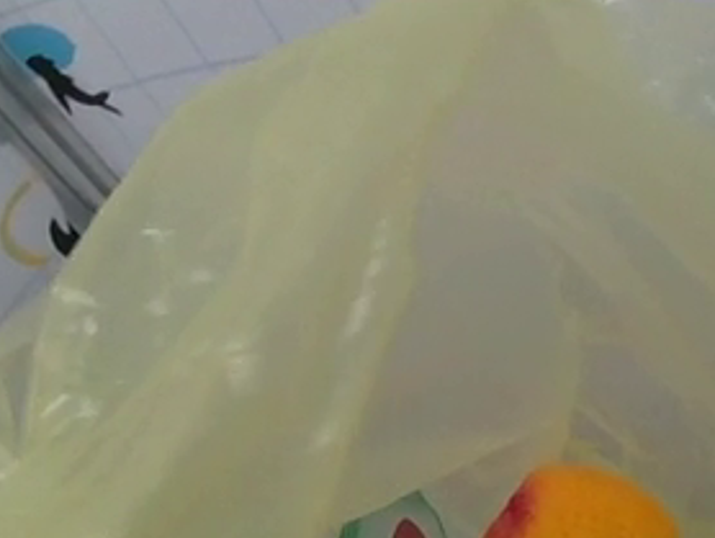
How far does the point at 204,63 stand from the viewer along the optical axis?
0.706m

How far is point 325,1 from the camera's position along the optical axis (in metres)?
0.613

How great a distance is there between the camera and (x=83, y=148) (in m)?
0.846

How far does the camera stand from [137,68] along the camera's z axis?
0.743 meters

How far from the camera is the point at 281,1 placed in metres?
0.630
